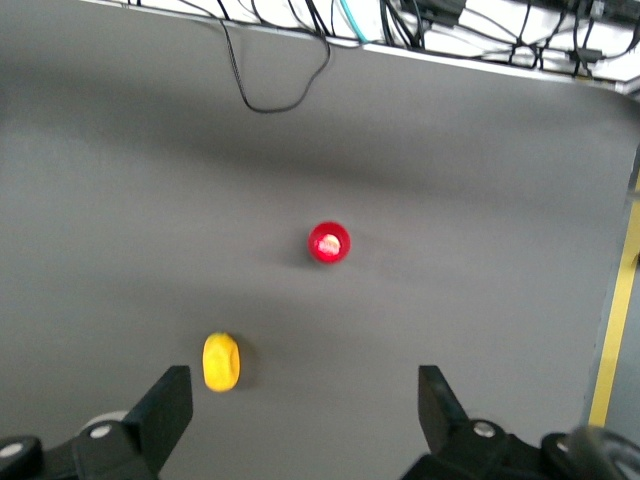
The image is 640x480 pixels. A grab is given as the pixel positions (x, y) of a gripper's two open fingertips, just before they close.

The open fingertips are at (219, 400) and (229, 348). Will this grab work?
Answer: No

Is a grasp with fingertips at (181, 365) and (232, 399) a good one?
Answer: No

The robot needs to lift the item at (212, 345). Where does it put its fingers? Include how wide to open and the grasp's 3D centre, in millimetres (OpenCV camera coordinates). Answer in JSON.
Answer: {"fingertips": [[194, 349], [252, 367]], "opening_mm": 88, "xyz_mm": [-146, 171, 556]}

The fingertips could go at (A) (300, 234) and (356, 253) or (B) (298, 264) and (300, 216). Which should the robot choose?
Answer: A

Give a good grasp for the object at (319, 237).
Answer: [[300, 246], [359, 238]]

